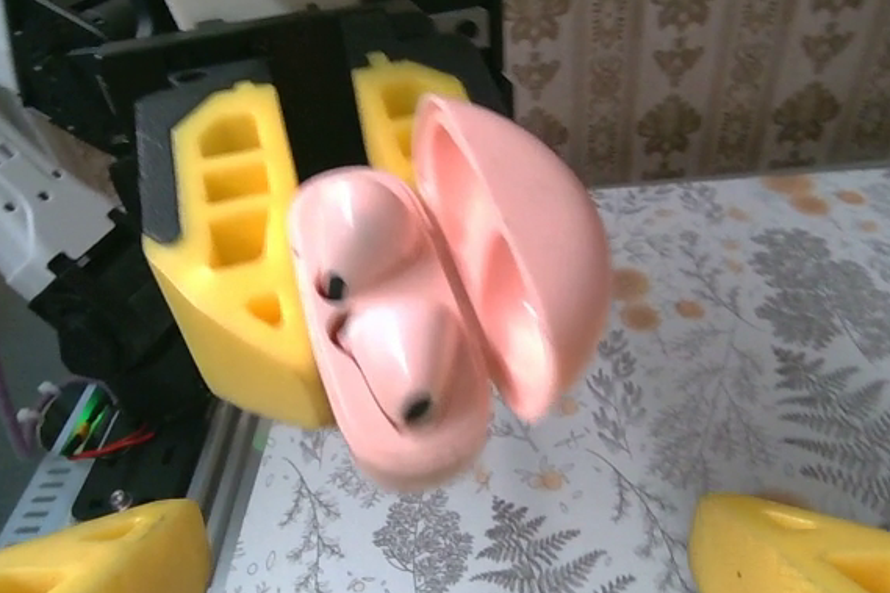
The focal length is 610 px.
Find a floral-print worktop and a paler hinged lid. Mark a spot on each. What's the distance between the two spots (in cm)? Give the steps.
Floral-print worktop: pixel (750, 373), depth ≈ 42.2 cm
Paler hinged lid: pixel (523, 271), depth ≈ 6.8 cm
Gap in the image plane ≈ 21.4 cm
Depth gap = 42.2 − 6.8 = 35.4 cm
Distance = √(gap in the image plane² + depth gap²) = √(21.4² + 35.4²) = 41.4 cm
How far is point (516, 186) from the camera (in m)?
0.07
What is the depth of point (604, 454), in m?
0.39
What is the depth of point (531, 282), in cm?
6.7
